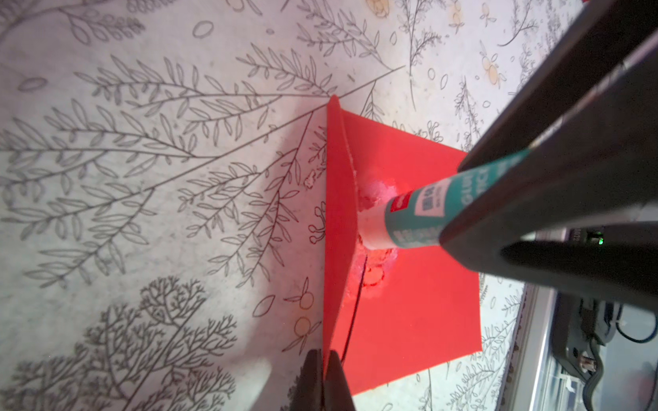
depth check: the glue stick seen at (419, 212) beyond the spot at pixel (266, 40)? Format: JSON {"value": false}
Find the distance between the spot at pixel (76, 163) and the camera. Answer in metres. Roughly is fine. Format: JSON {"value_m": 0.07}
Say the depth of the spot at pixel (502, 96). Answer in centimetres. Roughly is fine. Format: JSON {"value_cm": 19}
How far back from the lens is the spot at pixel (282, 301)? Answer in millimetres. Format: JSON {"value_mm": 95}
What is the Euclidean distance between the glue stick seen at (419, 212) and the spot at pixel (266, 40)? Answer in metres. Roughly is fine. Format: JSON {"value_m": 0.08}
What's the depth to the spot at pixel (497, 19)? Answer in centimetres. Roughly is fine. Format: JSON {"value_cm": 19}
